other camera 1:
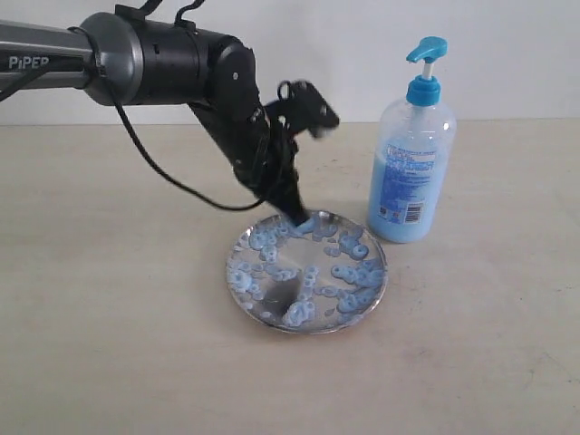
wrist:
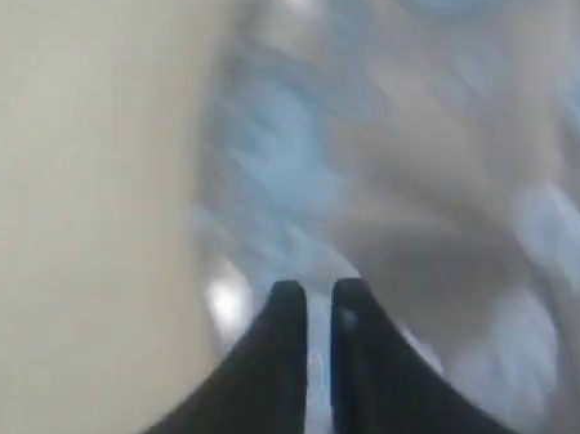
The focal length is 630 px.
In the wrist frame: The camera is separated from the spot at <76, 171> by 8.6 inches.
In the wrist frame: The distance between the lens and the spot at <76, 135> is 8.6 inches.
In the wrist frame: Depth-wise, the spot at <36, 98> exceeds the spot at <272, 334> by 4.7 inches.
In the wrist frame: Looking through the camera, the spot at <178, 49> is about 8.4 inches away.
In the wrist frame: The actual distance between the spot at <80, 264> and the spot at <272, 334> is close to 5.5 inches.
